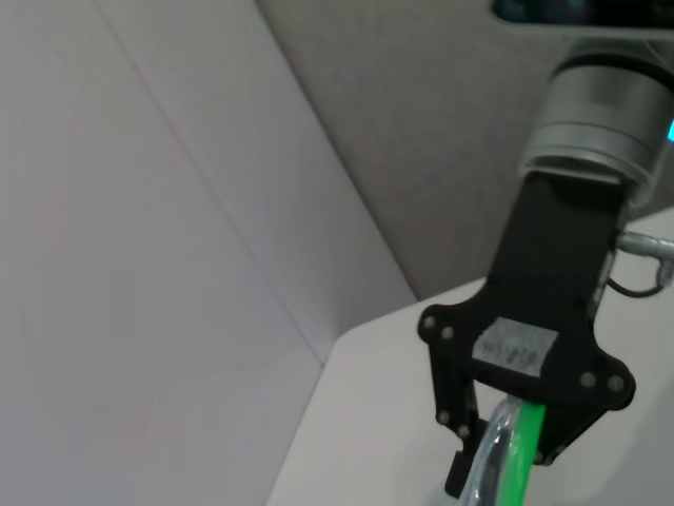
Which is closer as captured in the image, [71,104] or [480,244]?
[71,104]

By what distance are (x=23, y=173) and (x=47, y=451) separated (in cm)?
20.6

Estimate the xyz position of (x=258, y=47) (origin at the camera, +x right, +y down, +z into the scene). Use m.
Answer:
(-0.098, -0.287, 0.889)

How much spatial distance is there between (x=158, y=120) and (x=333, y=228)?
12.76 inches

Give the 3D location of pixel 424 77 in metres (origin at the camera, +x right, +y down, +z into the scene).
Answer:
(0.133, -0.250, 0.903)

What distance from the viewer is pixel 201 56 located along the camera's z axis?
2.468 feet

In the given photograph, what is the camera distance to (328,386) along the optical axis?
27.53 inches

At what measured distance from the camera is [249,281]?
689 mm

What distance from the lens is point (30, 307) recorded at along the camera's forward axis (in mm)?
455

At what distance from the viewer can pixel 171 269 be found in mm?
593

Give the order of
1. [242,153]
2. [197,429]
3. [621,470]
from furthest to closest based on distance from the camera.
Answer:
[242,153] → [197,429] → [621,470]

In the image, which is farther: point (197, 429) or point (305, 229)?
point (305, 229)

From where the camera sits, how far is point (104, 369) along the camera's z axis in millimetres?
492

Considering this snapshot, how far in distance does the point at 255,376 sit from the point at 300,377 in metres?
0.078

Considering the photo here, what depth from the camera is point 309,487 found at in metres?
0.563

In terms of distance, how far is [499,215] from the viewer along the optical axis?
0.977m

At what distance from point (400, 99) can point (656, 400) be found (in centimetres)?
61.3

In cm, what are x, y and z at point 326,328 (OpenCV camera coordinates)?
(-0.4, 9.0, 79.3)

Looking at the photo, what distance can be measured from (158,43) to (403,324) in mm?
404

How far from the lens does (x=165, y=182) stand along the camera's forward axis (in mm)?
626

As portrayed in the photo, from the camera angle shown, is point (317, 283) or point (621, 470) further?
point (317, 283)

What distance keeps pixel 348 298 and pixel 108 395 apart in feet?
1.401

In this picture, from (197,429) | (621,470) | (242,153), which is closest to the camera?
(621,470)
